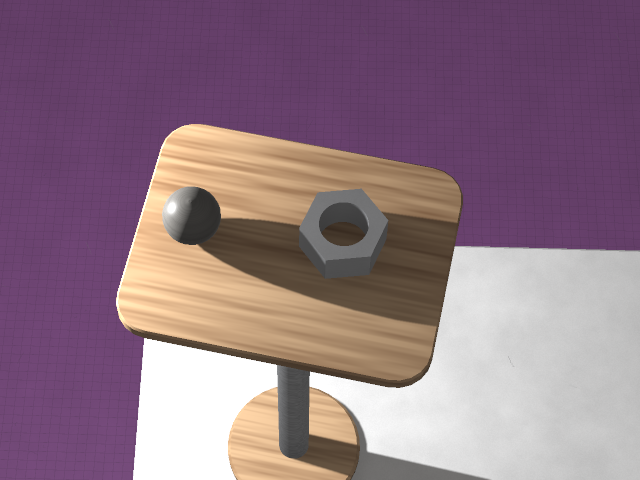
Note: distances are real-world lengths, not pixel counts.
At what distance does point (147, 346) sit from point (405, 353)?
0.351 metres

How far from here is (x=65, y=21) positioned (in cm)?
218.4

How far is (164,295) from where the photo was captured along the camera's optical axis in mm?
823

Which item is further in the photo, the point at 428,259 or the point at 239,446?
the point at 239,446

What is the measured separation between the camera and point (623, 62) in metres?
2.164

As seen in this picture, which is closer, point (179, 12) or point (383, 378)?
point (383, 378)

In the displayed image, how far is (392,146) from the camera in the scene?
2.099 metres

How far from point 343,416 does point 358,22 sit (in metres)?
1.169

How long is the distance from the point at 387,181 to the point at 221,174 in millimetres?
86

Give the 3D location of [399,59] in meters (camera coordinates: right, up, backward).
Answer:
(0.104, 0.236, -2.162)

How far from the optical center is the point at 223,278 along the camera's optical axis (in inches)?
32.60

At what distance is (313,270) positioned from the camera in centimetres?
83.1

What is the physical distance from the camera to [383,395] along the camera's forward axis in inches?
43.61

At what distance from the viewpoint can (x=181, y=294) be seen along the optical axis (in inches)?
32.42

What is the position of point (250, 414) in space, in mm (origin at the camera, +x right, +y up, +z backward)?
(-46, -115, -1092)

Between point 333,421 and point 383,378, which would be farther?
point 333,421

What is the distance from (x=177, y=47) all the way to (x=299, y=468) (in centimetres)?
117.6
